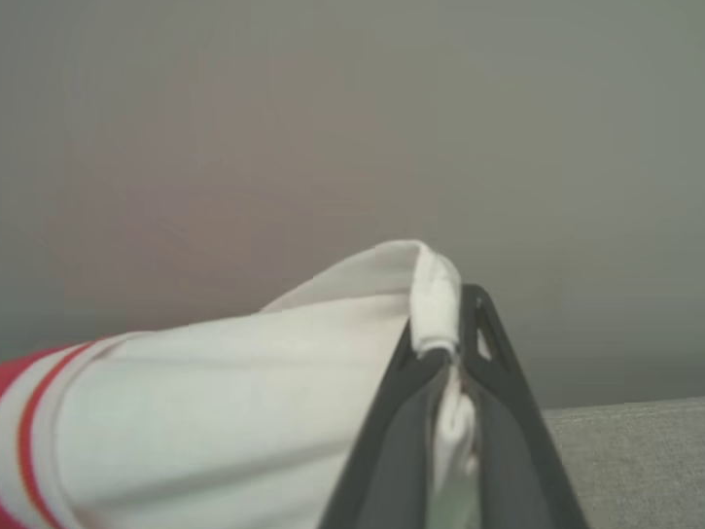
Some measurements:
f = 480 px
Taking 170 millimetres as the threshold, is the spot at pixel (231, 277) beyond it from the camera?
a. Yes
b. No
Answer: a.
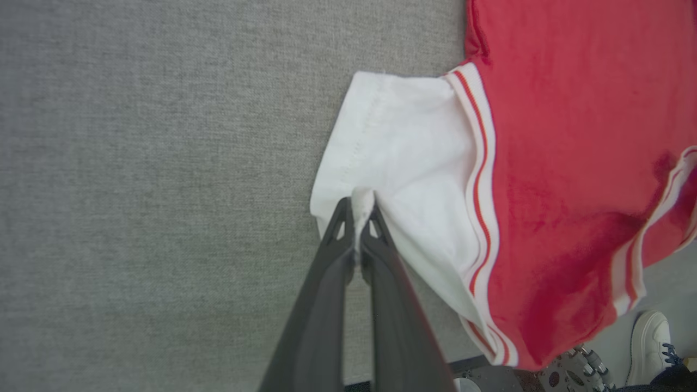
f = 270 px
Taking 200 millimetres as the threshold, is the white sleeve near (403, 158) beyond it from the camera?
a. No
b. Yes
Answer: a.
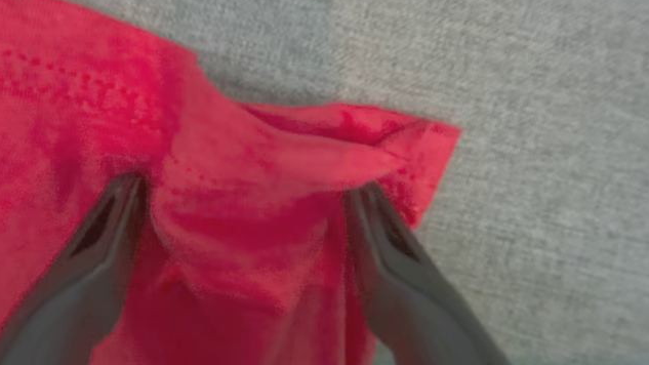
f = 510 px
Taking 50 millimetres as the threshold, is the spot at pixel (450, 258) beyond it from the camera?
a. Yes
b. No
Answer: a.
